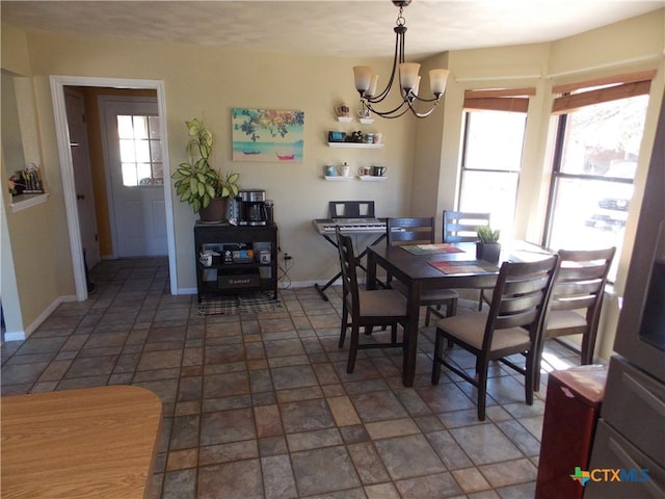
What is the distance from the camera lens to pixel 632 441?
1180 millimetres

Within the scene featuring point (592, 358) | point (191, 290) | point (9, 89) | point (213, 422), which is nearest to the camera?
point (213, 422)

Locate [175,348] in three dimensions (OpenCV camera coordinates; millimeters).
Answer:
(-1181, 745, 3150)

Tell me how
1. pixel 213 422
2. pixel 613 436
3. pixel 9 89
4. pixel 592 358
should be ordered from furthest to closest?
1. pixel 9 89
2. pixel 592 358
3. pixel 213 422
4. pixel 613 436

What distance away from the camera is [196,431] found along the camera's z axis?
2.23 m

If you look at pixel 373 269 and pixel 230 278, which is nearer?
pixel 373 269

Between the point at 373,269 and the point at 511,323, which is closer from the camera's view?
the point at 511,323

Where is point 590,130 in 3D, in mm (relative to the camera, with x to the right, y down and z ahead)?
(2014, -928, 3273)

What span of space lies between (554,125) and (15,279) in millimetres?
4481

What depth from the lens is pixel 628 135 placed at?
2.95 m

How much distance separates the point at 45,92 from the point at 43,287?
1.69m

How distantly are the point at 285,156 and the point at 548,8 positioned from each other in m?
2.49

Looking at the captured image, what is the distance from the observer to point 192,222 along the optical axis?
4211 millimetres

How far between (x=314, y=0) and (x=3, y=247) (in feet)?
9.14

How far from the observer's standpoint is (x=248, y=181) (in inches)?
166

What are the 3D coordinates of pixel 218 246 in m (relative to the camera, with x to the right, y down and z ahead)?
(-1.17, -0.03, 4.32)

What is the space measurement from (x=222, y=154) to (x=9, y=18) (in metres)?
1.83

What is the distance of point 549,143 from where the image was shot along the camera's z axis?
3.61 metres

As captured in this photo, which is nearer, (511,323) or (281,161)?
(511,323)

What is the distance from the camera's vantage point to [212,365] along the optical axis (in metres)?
2.92

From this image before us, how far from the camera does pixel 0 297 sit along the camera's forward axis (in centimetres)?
312

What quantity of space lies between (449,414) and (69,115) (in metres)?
4.85

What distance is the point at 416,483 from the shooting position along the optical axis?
191 cm
